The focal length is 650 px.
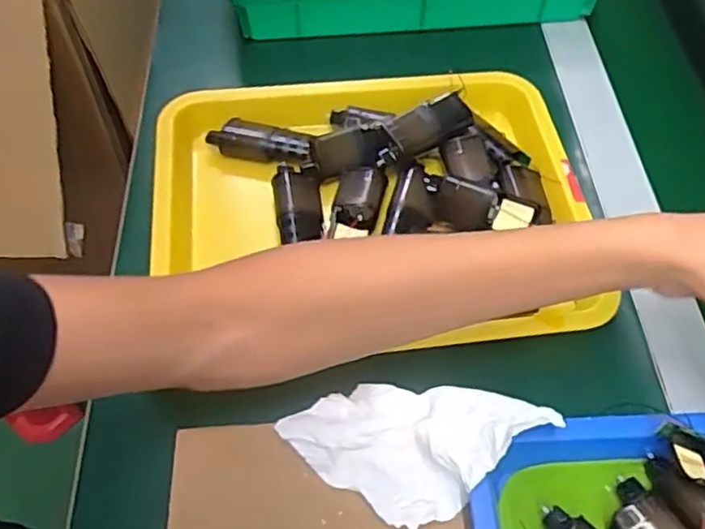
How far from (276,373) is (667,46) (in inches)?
51.74

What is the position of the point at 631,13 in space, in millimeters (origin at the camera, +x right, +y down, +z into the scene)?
(558, -502, 1290)

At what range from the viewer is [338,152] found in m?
0.539

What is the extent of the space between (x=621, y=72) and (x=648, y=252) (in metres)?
1.243

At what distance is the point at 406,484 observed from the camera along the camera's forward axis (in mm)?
406

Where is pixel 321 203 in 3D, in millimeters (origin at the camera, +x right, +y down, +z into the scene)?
(-25, -50, 537)

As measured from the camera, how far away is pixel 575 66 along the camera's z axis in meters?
0.685

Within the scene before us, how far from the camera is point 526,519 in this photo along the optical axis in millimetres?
395

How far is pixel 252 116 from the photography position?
56.9 centimetres

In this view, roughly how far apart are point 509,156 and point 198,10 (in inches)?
13.75

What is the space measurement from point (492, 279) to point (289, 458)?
0.584 feet

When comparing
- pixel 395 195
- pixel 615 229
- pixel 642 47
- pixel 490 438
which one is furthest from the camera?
pixel 642 47

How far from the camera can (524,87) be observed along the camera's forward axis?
1.912 ft

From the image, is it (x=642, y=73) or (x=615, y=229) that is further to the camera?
(x=642, y=73)

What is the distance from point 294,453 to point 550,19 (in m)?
0.519

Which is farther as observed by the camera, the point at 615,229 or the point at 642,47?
the point at 642,47

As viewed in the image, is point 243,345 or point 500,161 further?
point 500,161

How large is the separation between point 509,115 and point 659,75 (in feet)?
3.276

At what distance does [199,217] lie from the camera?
1.920 ft

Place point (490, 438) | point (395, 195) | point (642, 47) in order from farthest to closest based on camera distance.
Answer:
point (642, 47) → point (395, 195) → point (490, 438)

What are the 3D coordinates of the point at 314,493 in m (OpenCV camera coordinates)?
(-0.024, 0.142, 0.405)

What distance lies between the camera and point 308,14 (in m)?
0.626

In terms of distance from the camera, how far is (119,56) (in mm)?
917
